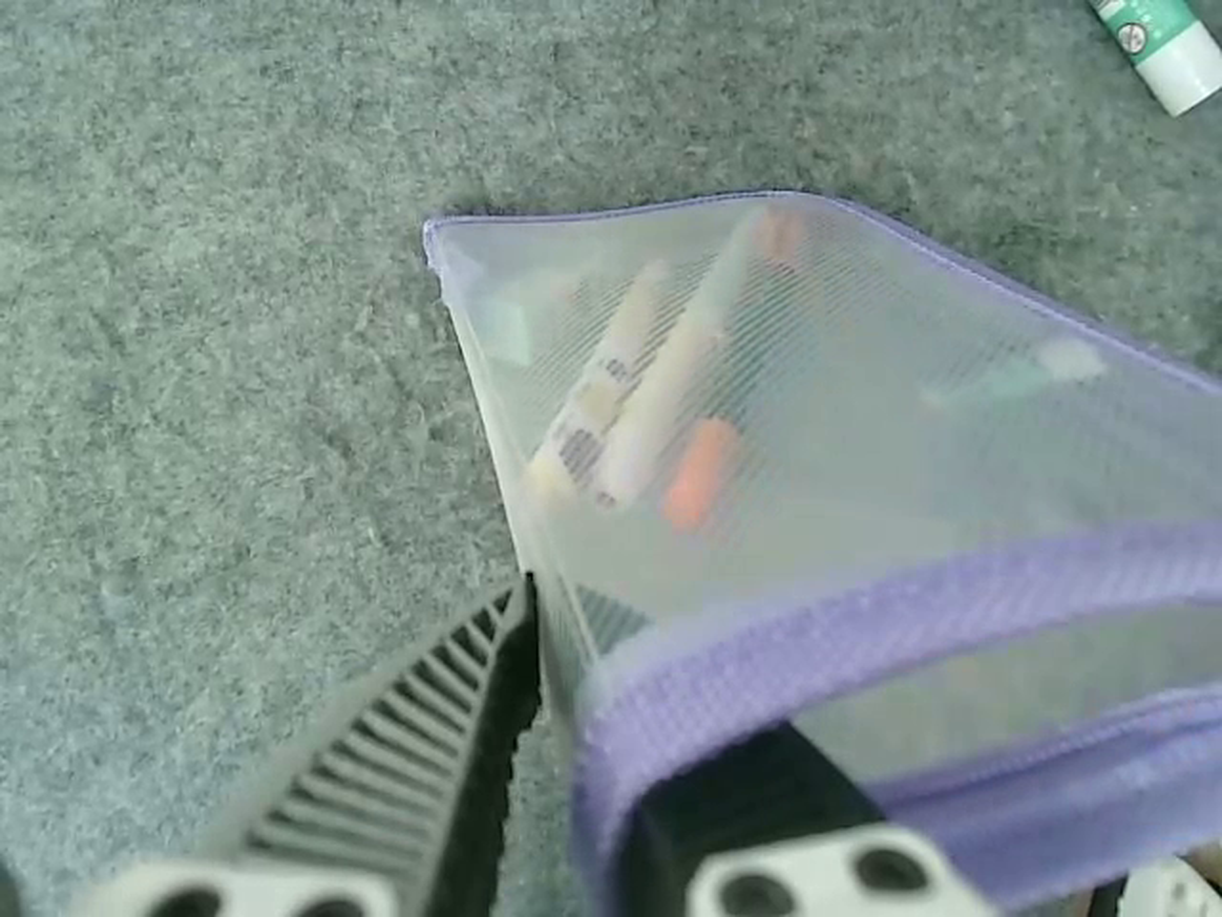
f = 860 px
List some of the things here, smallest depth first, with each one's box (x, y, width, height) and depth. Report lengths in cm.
- orange cap: [756, 210, 50, 59], 24.8 cm
- green glue stick: [1090, 0, 132, 117], 26.6 cm

